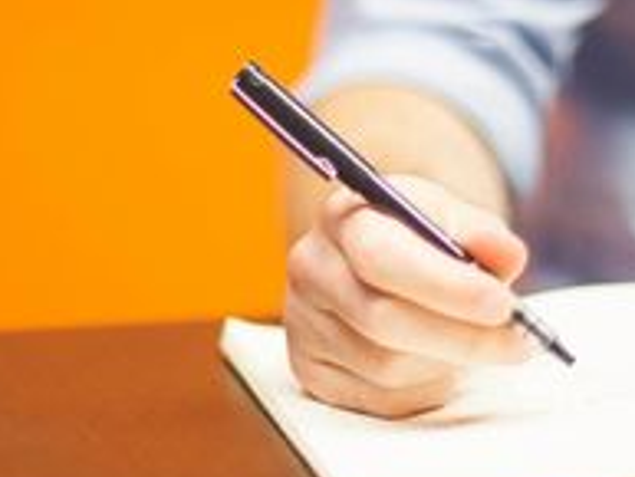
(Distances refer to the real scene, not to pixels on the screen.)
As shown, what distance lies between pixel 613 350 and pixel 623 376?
38 mm

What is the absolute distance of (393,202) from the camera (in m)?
0.67

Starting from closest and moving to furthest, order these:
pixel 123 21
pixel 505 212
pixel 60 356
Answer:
pixel 60 356 → pixel 505 212 → pixel 123 21

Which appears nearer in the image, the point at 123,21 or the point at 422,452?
the point at 422,452

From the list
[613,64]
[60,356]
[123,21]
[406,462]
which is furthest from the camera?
[123,21]

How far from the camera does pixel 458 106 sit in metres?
1.01

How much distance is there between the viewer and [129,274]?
2083 mm

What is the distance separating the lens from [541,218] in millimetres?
1237

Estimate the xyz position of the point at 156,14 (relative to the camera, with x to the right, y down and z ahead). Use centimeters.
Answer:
(-17, -24, 203)

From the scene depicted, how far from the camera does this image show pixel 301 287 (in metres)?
0.71

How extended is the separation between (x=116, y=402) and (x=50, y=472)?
0.10m

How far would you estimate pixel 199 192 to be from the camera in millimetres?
2104

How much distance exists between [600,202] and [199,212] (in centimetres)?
97

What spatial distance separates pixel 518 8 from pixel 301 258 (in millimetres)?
440

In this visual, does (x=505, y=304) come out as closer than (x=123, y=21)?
Yes

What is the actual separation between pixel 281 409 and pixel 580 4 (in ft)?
1.72

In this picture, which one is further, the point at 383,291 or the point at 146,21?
the point at 146,21

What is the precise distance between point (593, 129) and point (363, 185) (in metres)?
0.54

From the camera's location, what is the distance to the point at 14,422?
2.28 feet

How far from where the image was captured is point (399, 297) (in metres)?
0.65

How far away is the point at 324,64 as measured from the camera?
106 centimetres

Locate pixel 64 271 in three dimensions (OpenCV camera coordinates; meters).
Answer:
(-0.27, 0.04, 2.06)

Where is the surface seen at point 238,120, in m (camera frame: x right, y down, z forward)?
(-0.09, -0.13, 2.10)
